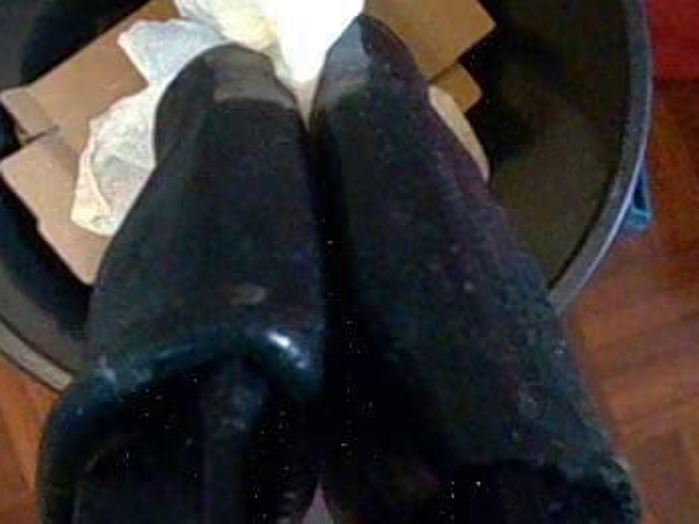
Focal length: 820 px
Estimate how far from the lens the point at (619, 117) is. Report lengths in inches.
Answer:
13.0 in
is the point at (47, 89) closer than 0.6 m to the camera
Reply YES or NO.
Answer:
YES
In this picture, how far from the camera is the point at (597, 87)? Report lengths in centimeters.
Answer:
33.9 cm
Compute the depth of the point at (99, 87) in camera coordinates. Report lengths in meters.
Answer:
0.403 m
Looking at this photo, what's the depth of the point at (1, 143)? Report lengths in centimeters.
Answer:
37.8 cm
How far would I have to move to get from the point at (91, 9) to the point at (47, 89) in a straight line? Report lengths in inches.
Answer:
1.9 in
